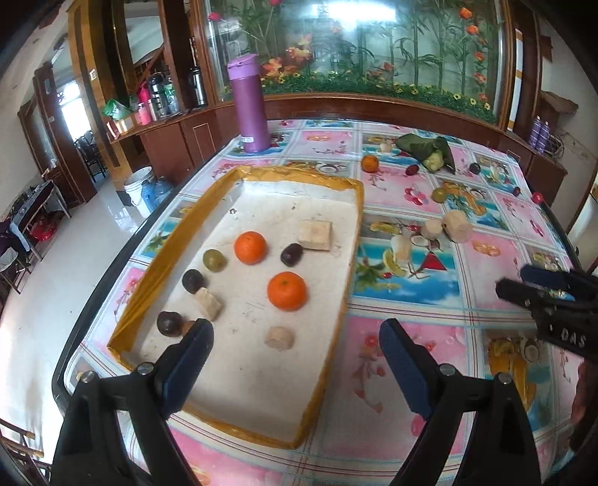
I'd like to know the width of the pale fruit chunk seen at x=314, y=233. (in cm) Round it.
Around 3 cm, I'd say.
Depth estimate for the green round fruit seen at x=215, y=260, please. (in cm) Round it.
Around 24 cm.
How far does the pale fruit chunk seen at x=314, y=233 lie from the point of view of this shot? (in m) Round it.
That's 0.23 m.
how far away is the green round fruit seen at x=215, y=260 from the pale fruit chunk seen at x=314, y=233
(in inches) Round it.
roughly 4 in
